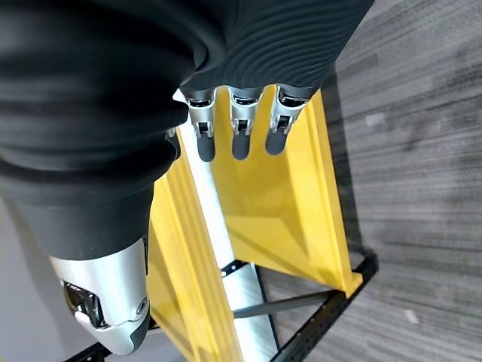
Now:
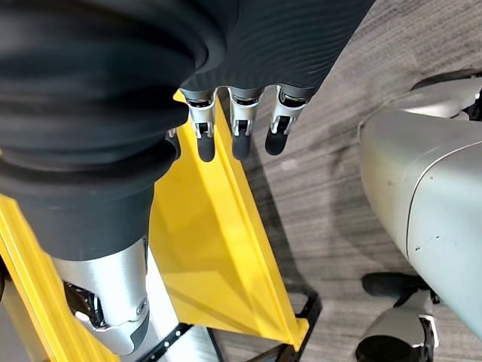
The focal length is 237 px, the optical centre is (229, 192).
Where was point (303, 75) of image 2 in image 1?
on the gripper
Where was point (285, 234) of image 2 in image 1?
[354, 193]
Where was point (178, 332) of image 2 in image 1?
[233, 267]
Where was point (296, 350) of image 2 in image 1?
[347, 297]
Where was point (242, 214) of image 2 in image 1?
[317, 165]
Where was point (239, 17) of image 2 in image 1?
on the gripper
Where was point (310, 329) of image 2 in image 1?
[363, 284]
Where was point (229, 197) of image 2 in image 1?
[306, 148]
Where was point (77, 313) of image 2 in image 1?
on the gripper
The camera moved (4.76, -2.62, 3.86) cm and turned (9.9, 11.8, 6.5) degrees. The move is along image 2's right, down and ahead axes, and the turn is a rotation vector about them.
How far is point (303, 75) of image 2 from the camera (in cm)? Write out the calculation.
In image 1: it moves with the camera, so can't triangulate
Depth by eye ≈ 9.8 cm
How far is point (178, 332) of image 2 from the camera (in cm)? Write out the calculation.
In image 1: (233, 267)
Lens distortion: small
Corrected for the turn = (233, 267) rotated by (-9.9, -11.8, -6.5) degrees = (194, 319)
Disparity in x = 194 - 178 = 16 px
Pixels from centre = 194 - 229 = -35 px
Depth = (focal length * move right - pixels from centre * move ahead) / disparity = (237 * 4.76 - (-35) * 3.86) / 16 = (1128.12 - (-135.1)) / 16 = 1263.22 / 16 = 79.0 cm
